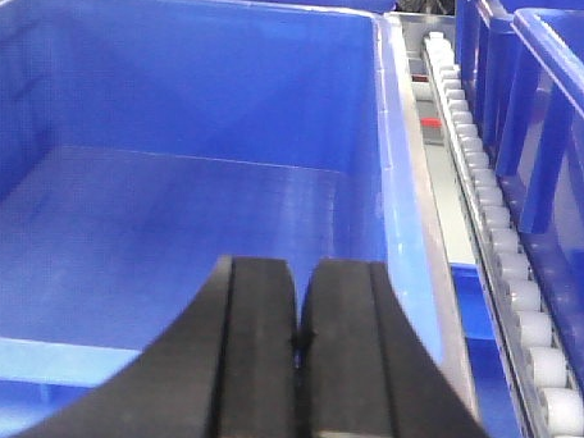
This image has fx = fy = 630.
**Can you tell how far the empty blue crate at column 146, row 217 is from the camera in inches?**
21.3 inches.

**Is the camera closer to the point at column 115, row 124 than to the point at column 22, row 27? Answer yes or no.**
No.

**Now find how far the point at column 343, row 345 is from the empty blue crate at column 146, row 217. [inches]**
18.4 inches.

